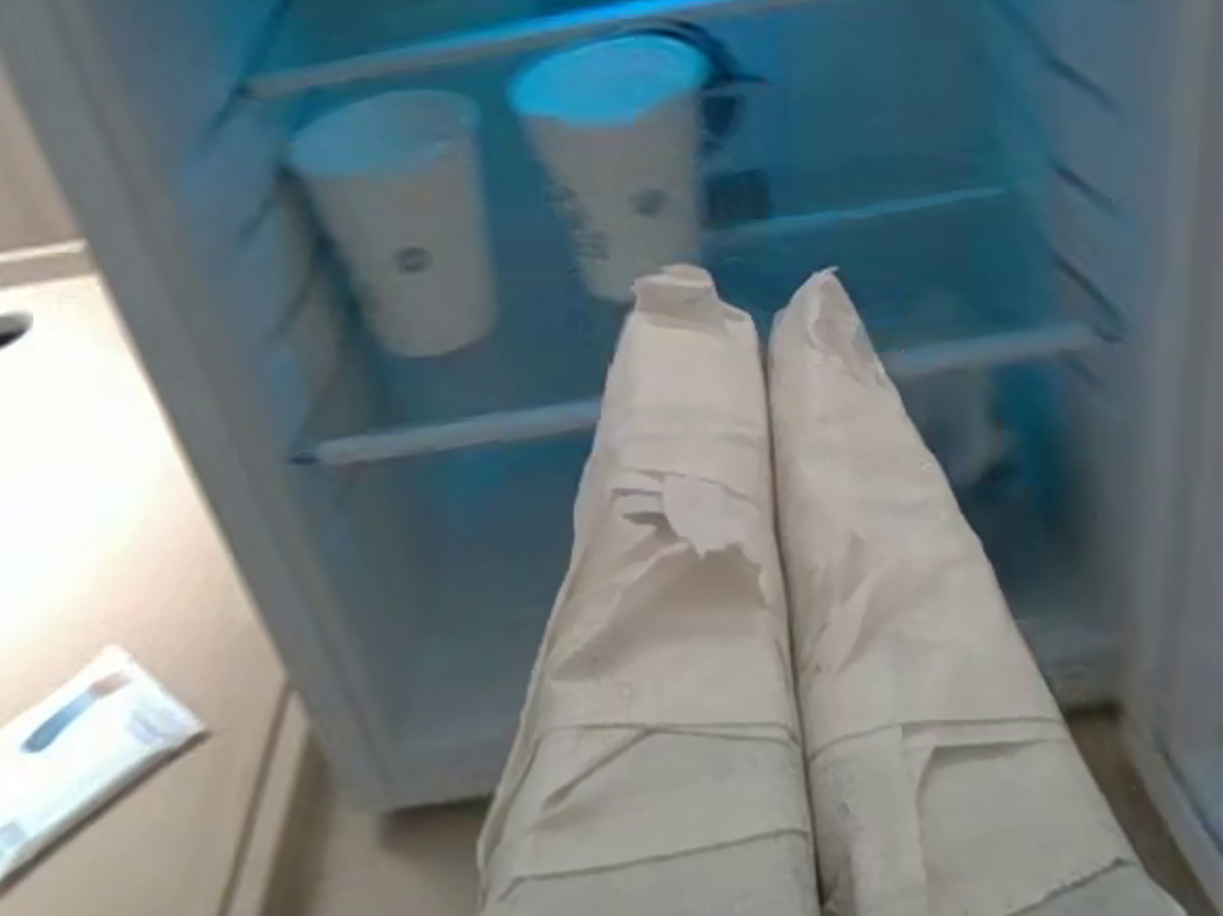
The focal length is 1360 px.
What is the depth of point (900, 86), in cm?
64.2
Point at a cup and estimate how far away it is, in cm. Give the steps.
Pixel: (389, 151)
Edges: (325, 233), (483, 217)
Apparent size = √((483 - 325)² + (233 - 217)²) = 159 px
Physical size ≈ 6.1 cm
Depth = focal length × physical size / apparent size = 1360 × 6.1 / 159 = 52.2 cm
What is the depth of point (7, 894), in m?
0.637
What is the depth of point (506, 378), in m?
0.559
